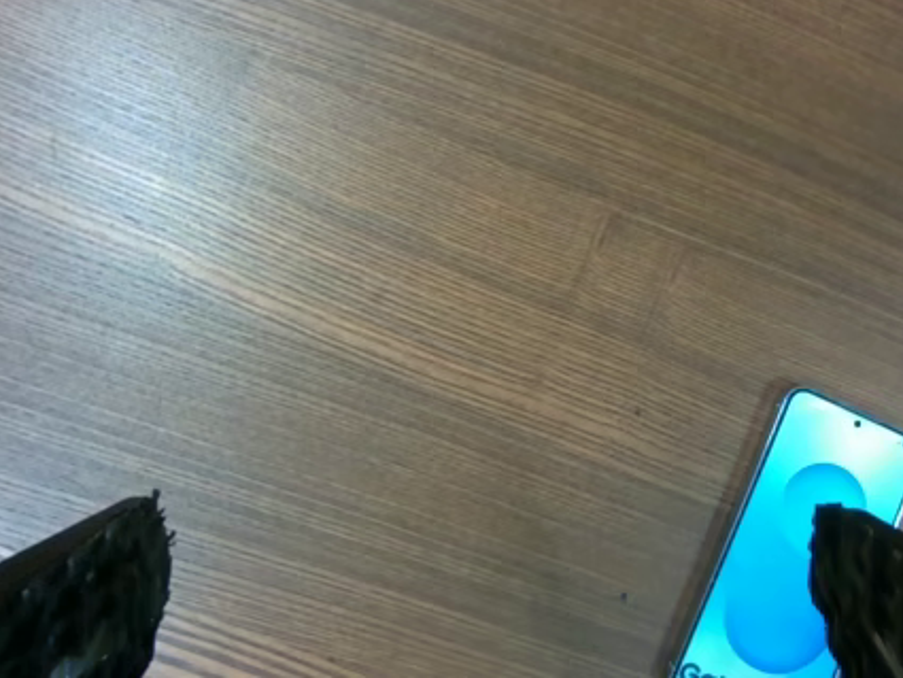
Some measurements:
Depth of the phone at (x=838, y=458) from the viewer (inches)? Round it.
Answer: 12 in from the camera.
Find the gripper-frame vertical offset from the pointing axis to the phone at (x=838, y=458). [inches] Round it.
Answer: You'd move 5 in down.
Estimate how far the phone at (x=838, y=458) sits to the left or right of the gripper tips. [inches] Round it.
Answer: Approximately 6 in right.
